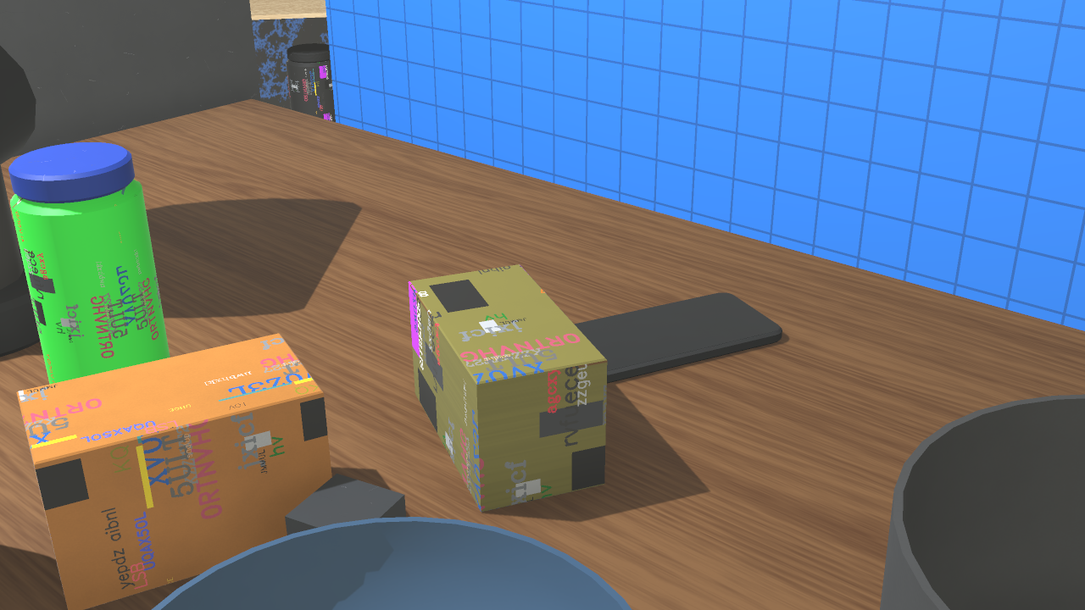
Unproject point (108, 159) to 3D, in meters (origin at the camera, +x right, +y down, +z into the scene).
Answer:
(-0.230, -0.077, 0.602)

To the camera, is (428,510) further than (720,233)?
No

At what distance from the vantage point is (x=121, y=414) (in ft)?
1.635

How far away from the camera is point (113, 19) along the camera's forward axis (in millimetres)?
1127

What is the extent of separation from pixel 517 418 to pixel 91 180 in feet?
0.828

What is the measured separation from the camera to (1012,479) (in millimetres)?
445

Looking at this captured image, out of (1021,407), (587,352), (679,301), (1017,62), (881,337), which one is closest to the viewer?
(1021,407)

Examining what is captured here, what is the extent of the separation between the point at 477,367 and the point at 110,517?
0.176 m

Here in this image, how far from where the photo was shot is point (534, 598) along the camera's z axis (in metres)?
0.449

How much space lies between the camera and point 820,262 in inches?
33.35

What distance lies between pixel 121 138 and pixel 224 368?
69.3cm

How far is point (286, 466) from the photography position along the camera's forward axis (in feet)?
1.712

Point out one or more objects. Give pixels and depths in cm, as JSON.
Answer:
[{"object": "jar", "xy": [87, 258], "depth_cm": 59.6}]

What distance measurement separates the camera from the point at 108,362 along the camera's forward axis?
2.041 feet

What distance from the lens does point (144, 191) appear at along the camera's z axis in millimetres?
999

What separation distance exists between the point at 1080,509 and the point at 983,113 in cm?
49.0

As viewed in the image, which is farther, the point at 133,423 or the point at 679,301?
the point at 679,301

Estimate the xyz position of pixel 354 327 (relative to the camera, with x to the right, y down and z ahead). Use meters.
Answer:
(-0.124, 0.015, 0.753)
